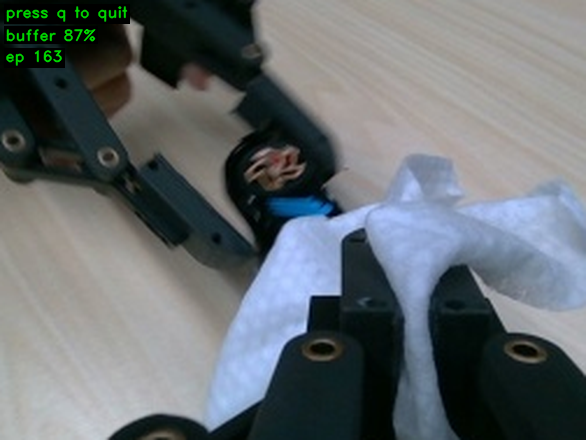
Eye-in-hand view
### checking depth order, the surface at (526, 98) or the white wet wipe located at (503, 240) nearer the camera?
the white wet wipe located at (503, 240)

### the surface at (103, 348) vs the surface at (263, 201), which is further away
the surface at (103, 348)

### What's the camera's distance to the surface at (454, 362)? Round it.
3 inches

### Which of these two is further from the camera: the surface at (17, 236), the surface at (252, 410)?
the surface at (17, 236)

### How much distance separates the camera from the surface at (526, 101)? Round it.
10 inches

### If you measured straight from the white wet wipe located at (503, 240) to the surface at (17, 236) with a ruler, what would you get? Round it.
9 inches

